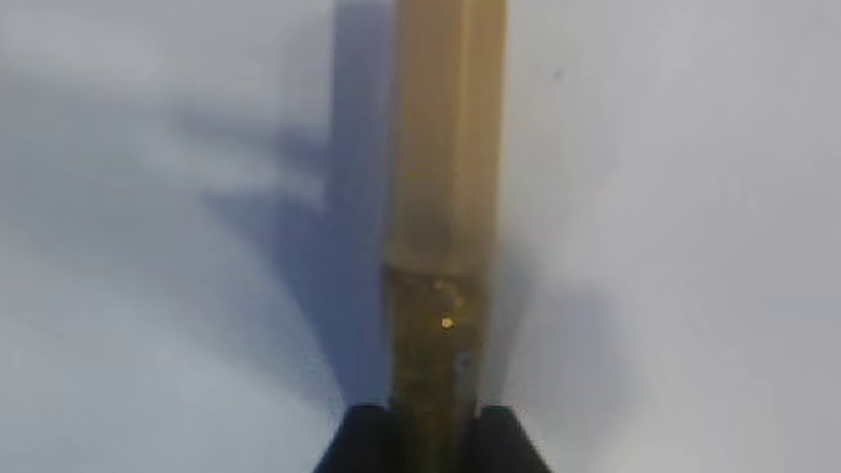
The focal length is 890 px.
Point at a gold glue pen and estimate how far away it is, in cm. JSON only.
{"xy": [452, 19], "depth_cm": 10.3}
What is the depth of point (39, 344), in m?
0.119
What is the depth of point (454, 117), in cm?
10.3
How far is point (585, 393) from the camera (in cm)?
13.0
